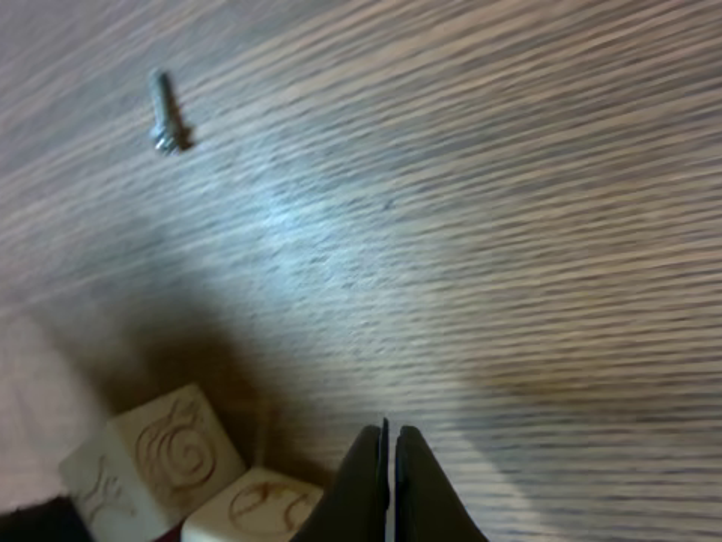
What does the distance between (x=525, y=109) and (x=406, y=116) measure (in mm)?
26

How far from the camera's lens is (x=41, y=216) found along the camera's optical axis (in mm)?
172

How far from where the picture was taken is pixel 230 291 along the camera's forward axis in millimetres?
138

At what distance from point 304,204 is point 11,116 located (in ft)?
0.397

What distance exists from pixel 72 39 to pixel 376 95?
10.6 centimetres

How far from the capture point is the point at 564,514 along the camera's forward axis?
0.103 m

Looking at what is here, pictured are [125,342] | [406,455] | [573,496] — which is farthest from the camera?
[125,342]

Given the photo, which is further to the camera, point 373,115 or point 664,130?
point 373,115

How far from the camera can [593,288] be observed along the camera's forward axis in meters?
0.094

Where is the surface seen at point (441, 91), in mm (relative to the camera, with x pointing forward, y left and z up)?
(103, -17, 38)

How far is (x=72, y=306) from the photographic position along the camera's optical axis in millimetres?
171

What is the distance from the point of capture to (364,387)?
122 mm

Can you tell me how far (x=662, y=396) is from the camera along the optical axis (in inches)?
3.59

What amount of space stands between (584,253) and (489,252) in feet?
0.062

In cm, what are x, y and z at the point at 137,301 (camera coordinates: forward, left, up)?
(15.5, 6.9, -1.0)

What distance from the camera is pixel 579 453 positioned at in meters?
0.100

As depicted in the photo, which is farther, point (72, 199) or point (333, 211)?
point (72, 199)
